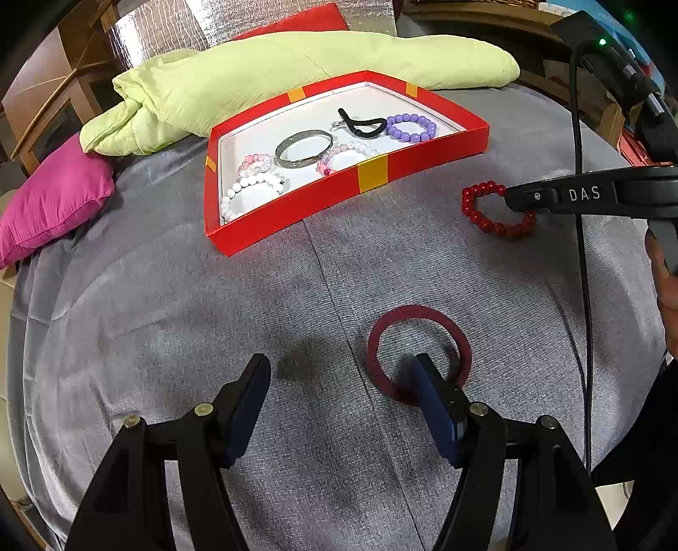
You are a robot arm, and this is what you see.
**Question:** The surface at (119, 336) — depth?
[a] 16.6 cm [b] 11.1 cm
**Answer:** [a]

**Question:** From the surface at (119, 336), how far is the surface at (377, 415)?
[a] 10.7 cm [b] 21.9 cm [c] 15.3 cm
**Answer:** [b]

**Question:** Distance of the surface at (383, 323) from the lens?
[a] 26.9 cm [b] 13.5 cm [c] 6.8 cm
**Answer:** [b]

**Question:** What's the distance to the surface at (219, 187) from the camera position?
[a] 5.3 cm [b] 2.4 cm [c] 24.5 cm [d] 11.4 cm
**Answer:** [c]

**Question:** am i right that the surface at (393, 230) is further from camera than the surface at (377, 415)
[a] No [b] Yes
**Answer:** [b]

